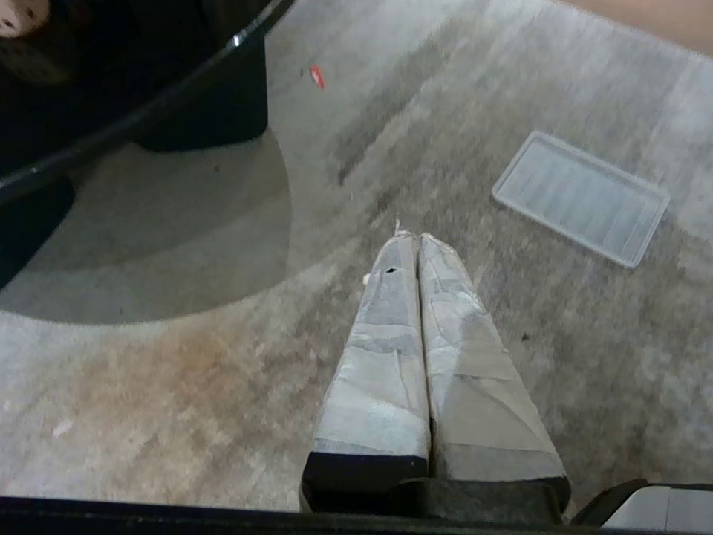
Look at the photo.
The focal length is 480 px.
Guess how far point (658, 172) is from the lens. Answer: 880 mm
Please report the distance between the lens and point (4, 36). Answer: 419 mm
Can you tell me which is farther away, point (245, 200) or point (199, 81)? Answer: point (245, 200)
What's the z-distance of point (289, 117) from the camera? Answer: 967 mm
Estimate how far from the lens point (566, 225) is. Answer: 827 mm
